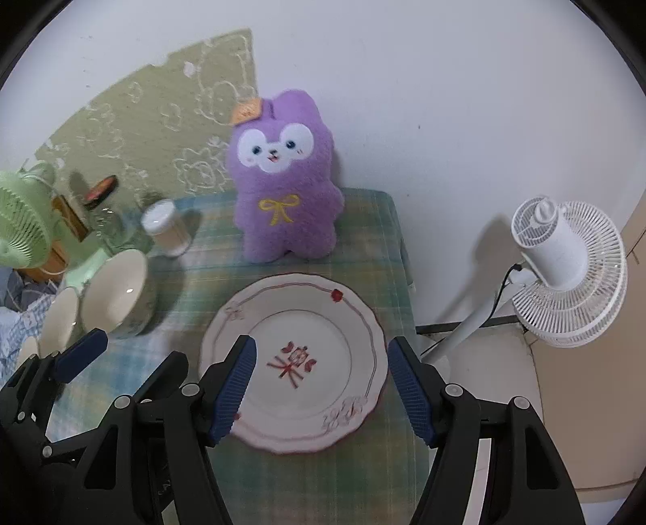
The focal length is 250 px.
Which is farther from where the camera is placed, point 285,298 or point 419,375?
point 285,298

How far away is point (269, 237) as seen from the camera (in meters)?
0.279

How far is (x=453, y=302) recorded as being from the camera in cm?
73.5

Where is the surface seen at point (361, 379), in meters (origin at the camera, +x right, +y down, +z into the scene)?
(0.035, 0.091, 0.206)

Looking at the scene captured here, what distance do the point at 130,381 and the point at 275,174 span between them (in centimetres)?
31.1

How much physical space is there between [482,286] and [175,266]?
79.6 centimetres

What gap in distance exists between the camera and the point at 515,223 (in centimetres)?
30.1

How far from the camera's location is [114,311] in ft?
0.838

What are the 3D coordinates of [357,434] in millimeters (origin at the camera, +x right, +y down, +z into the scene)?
(33, 144, 194)

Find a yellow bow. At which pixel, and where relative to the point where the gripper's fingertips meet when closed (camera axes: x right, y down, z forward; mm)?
(280,206), offset (-46, -113, 137)

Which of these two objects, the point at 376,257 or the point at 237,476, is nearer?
the point at 237,476

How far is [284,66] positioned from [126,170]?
0.347m

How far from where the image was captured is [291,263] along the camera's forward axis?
313 millimetres

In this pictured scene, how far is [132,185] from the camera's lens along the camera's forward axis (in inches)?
14.44

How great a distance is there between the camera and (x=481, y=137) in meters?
0.296

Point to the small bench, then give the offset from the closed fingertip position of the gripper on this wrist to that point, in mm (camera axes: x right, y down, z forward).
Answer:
[363, 250], offset (54, -69, 187)

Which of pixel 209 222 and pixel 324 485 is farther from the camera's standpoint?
pixel 209 222

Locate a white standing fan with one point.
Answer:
(565, 267)

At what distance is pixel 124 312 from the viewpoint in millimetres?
261

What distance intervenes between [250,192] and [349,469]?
0.303 metres
